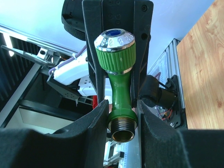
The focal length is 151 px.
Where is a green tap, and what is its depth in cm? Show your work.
Position in the image: (121, 78)
Edge pixels: (112, 29), (131, 140)
Apparent size = sqrt((131 - 112)^2 + (140 - 29)^2) = 113 px
Actual size: about 9.7 cm
Distance from the camera = focal length * actual size / apparent size = 151 * 9.7 / 113 = 13.0 cm
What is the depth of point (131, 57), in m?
0.132
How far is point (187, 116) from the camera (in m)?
0.437
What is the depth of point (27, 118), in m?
3.886
